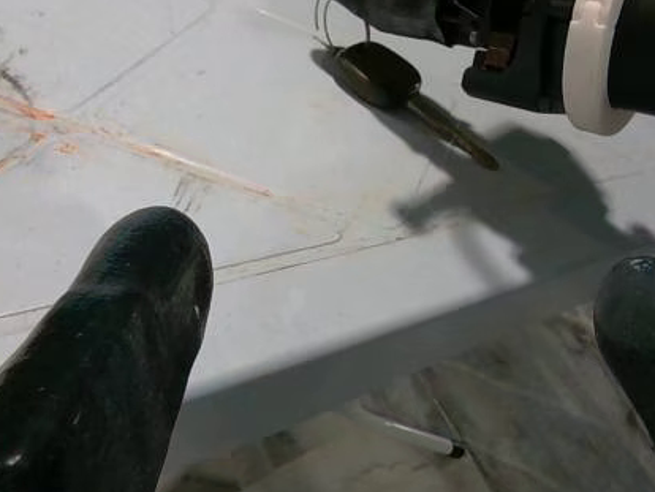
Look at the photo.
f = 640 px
* **breadth of the dark rounded key fob (centimetres):** 3.3
* **the dark rounded key fob distance from lens (centimetres):** 25.0
